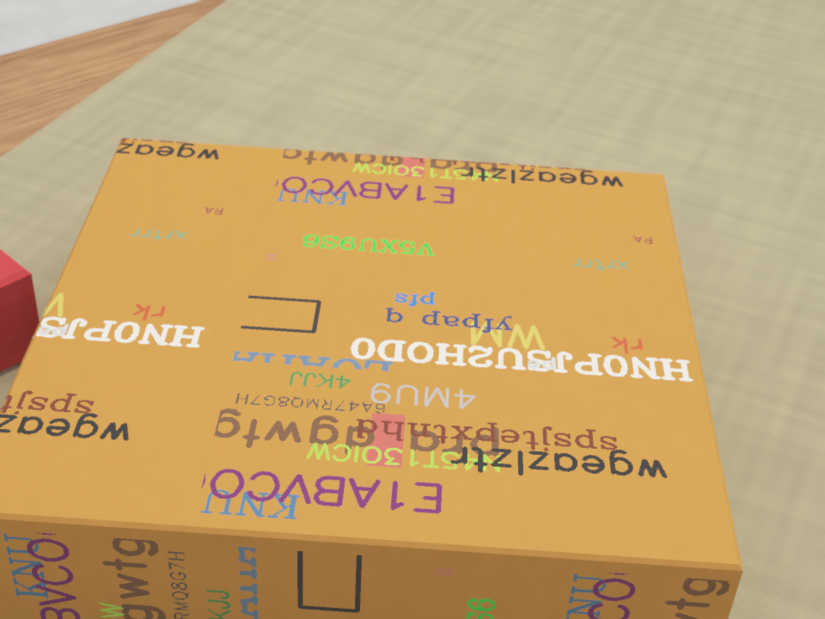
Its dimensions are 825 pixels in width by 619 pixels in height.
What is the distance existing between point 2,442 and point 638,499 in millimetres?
124

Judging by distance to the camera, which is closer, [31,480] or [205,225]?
[31,480]

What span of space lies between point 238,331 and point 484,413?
58 mm

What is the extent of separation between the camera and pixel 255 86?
1.425 ft

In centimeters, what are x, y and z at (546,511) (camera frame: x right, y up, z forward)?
(2.5, -3.8, 24.3)

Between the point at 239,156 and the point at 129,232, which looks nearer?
the point at 129,232

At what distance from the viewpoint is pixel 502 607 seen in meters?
0.244

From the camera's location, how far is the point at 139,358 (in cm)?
27.2

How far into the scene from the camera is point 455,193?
32.8 cm

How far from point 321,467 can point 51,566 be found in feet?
0.178

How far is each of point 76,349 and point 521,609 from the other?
10.8cm

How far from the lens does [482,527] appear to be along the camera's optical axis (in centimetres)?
23.9

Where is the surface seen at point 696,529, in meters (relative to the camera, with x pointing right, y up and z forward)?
(0.053, -0.041, 0.241)

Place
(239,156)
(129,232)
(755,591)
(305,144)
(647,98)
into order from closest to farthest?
(755,591)
(129,232)
(239,156)
(305,144)
(647,98)

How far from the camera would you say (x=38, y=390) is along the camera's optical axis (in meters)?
0.262

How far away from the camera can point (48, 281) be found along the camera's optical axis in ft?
1.128

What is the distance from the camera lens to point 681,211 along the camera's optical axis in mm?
386

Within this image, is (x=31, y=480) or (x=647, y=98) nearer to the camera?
(x=31, y=480)

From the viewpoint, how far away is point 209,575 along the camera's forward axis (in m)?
0.242

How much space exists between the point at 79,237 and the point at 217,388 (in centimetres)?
6.5

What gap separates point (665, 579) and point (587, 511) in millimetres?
19

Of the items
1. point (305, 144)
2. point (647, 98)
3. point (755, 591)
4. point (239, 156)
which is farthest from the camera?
point (647, 98)

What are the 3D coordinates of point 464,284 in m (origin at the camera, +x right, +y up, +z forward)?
(0.012, 0.006, 0.298)
